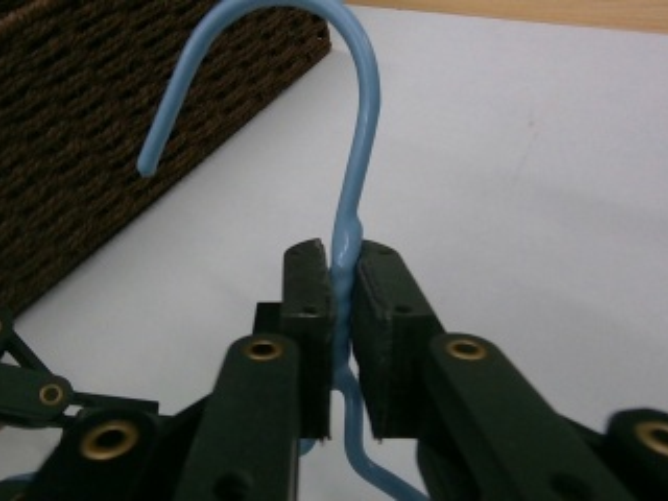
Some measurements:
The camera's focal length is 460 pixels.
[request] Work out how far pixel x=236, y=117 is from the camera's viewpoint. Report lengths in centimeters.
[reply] around 30.4 cm
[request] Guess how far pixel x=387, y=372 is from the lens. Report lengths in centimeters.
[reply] around 7.7 cm
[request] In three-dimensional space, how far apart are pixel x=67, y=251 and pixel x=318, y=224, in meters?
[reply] around 0.146 m
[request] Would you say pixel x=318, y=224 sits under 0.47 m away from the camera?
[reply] yes
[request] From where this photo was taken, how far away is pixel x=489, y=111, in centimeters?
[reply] around 26.8 cm
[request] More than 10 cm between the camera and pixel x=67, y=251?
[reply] yes
